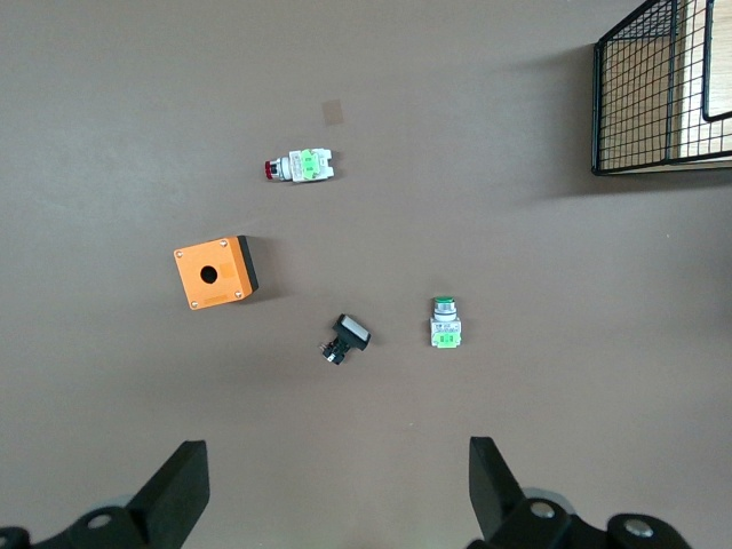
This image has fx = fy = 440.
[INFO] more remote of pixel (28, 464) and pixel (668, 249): Pixel (28, 464).
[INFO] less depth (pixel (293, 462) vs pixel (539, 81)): Pixel (539, 81).
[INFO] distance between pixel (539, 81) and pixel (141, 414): 70.4 cm.
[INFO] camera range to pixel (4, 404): 64.8 cm.
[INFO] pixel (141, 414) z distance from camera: 64.1 cm.
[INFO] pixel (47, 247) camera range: 60.5 cm.
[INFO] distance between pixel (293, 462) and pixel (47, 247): 45.7 cm.
